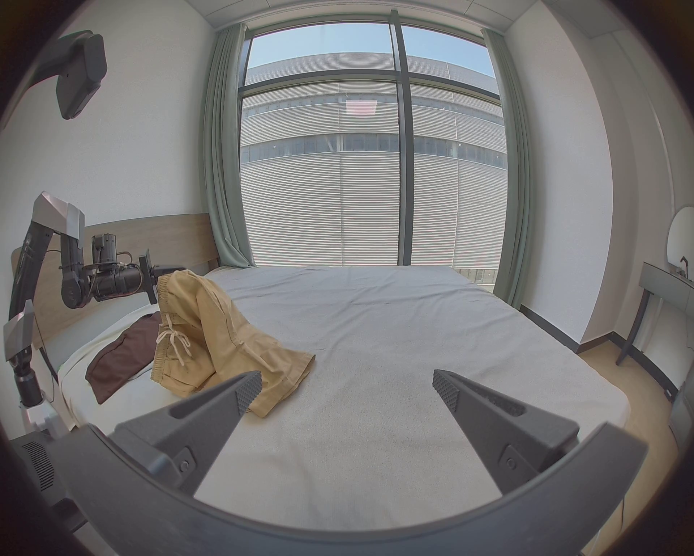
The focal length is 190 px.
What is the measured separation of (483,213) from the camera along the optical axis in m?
1.35

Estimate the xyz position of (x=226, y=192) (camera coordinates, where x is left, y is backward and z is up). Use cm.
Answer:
(94.6, -124.8, 67.6)

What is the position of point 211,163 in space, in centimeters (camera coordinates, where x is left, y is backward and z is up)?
(107.5, -115.5, 91.7)

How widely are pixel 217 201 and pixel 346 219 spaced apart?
1064 millimetres

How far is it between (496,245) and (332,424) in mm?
1884

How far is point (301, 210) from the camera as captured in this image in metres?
1.47

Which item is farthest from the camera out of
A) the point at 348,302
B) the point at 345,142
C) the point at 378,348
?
the point at 345,142

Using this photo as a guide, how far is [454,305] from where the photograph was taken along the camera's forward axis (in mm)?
766

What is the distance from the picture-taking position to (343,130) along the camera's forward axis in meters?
1.29

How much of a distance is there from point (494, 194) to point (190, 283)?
2.04 m

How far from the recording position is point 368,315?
0.72 m

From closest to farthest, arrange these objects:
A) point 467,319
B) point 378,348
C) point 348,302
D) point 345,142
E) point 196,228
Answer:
1. point 378,348
2. point 467,319
3. point 348,302
4. point 196,228
5. point 345,142

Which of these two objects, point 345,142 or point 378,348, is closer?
point 378,348

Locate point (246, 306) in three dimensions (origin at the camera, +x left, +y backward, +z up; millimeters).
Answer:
(453, -789, -126)

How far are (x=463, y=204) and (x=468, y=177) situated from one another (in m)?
0.24

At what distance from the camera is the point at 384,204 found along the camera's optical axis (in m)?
1.47

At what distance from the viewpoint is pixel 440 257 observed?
148.1 centimetres

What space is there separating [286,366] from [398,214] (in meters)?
1.44

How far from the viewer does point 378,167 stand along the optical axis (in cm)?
138.6

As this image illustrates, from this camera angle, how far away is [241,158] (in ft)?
4.35

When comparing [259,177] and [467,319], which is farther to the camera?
[259,177]

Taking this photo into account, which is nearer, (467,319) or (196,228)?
(467,319)

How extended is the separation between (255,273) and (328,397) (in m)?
1.15
